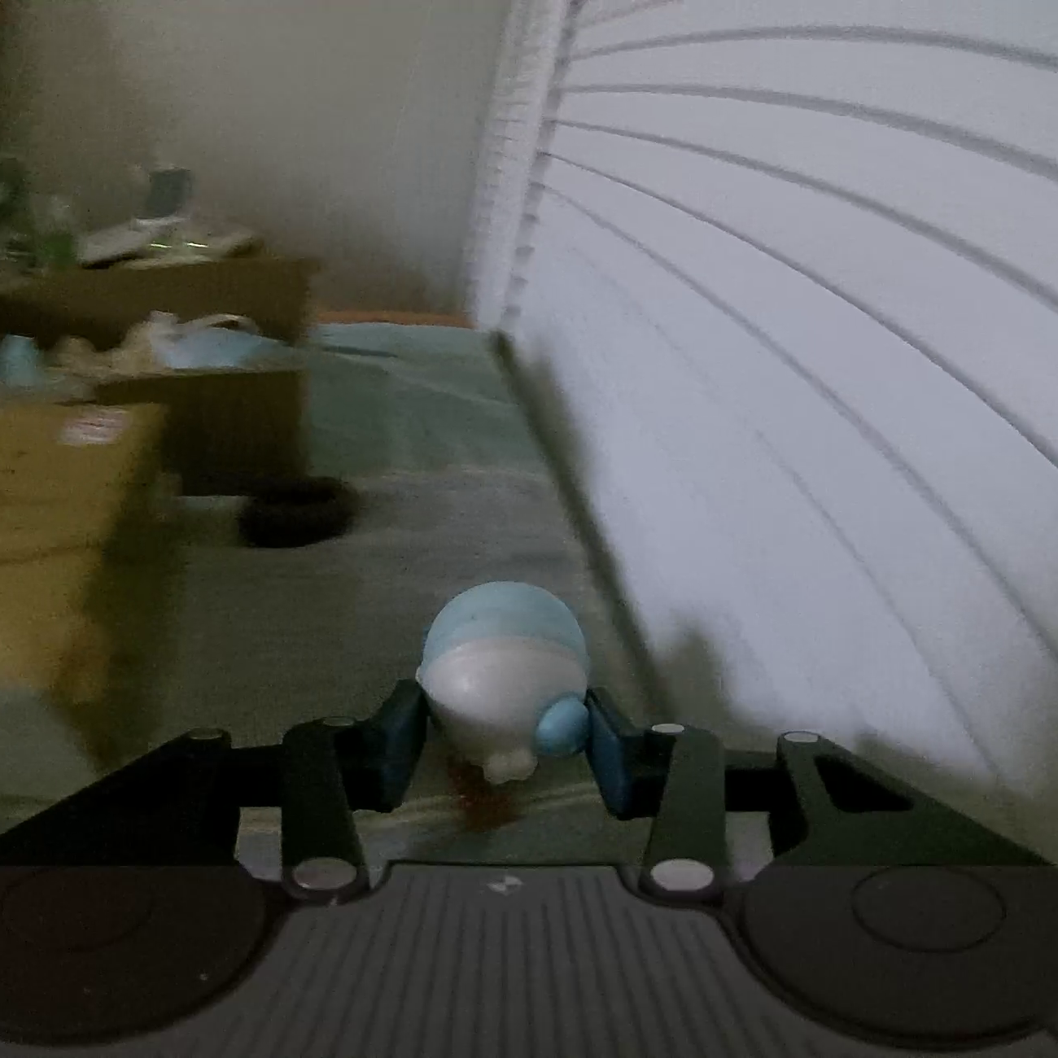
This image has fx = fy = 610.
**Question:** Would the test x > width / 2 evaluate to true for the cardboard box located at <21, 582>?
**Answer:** No

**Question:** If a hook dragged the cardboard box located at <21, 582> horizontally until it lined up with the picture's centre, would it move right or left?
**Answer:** Right

